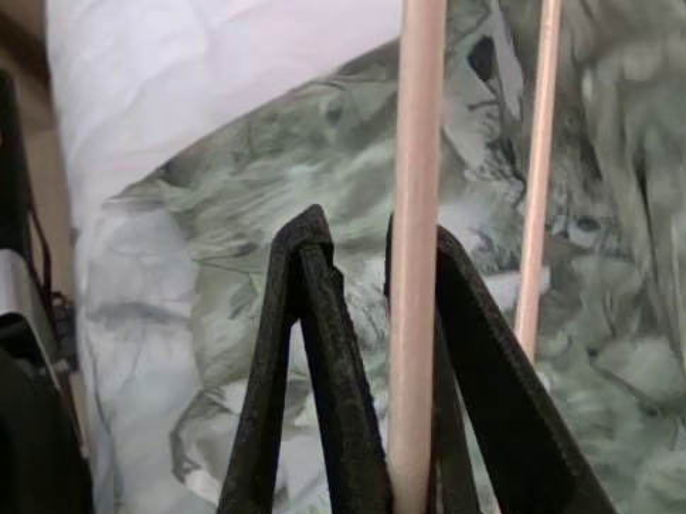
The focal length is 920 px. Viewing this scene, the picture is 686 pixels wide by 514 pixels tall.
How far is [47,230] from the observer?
666mm

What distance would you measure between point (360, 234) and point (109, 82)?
291 millimetres

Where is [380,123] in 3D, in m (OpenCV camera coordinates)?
(0.019, -0.070, 0.483)

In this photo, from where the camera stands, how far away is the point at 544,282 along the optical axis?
0.37m

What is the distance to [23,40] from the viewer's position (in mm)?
1672

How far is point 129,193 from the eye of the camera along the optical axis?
21.84 inches

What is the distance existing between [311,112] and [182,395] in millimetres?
170

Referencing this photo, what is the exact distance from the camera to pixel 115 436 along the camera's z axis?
0.49 metres

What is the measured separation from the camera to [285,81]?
1.813 ft

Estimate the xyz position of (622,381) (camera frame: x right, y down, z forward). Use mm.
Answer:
(104, 47, 344)

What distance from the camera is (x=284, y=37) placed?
575mm

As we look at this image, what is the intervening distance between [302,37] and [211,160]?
0.331 feet

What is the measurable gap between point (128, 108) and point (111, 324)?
17.8cm

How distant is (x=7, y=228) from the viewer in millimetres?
610

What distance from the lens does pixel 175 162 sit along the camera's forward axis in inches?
21.70

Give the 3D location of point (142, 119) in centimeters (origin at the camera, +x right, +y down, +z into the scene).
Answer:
(-13.8, -9.3, 61.5)

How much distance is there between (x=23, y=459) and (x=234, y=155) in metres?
0.20
